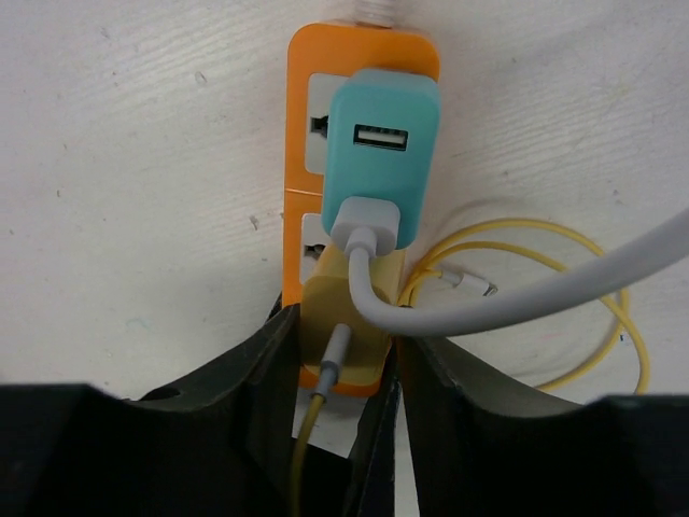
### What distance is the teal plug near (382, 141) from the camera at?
about 11.4 cm

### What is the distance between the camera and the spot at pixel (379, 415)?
about 18.7 cm

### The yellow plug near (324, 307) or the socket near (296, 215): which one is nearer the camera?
the yellow plug

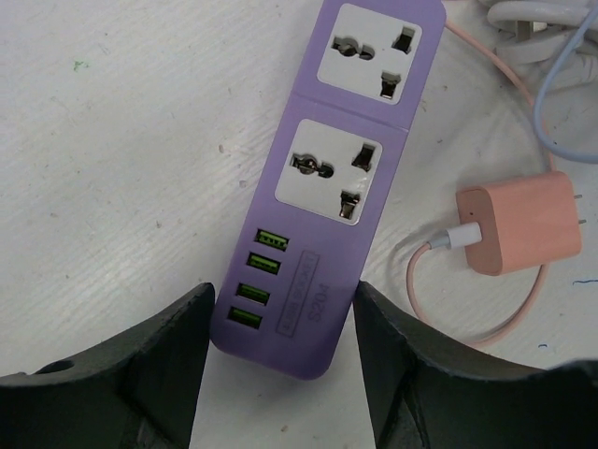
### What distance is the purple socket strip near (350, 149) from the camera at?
about 13.7 cm

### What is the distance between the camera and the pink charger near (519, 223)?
about 15.9 cm

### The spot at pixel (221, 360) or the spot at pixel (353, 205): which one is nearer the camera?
the spot at pixel (353, 205)

